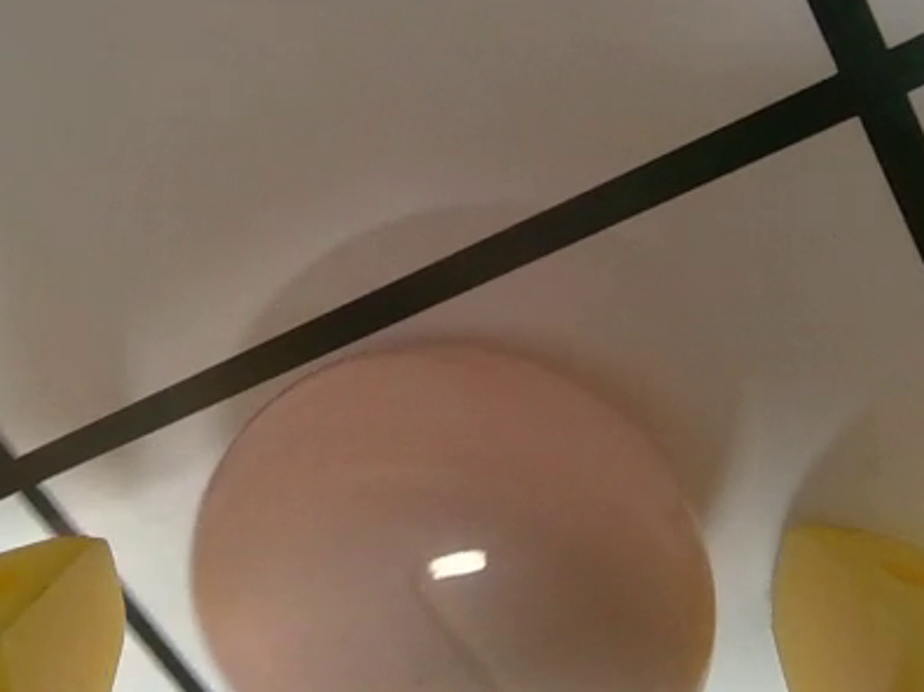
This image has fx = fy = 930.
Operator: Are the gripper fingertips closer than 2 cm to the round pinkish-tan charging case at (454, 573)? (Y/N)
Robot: Y.
